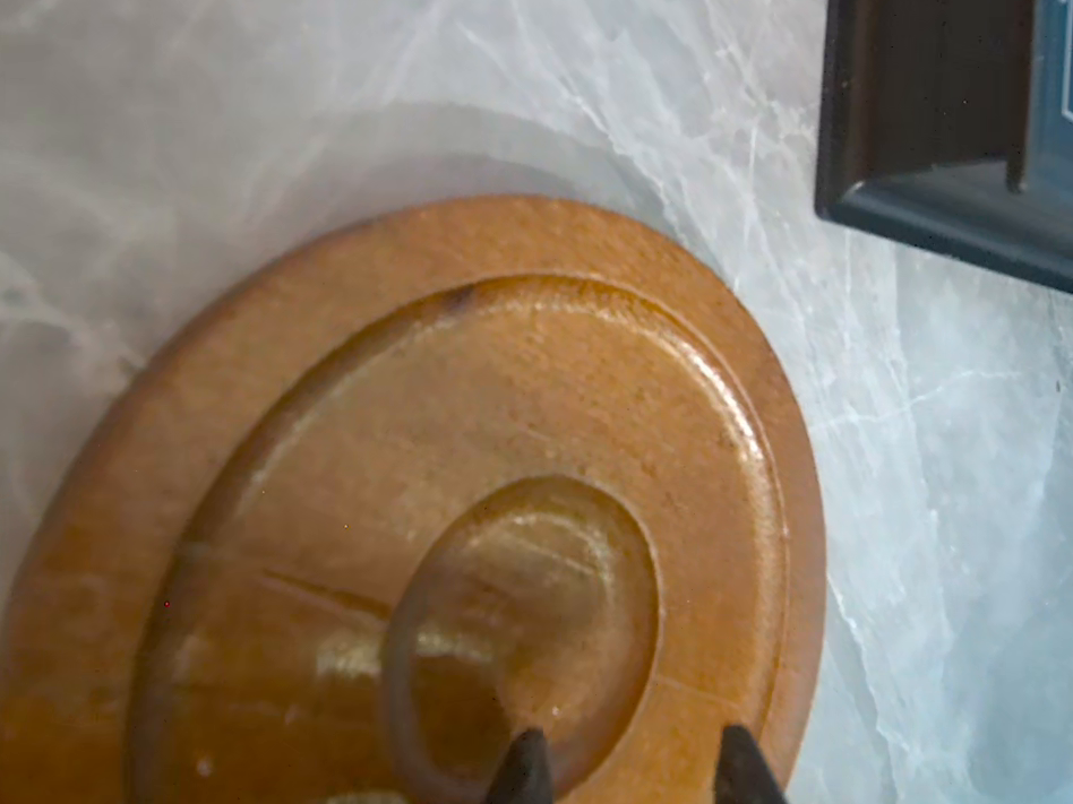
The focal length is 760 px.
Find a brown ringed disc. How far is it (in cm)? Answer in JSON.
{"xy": [398, 496], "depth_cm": 8.6}
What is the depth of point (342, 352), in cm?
8.1
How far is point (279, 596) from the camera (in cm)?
7.8
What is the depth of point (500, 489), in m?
0.094
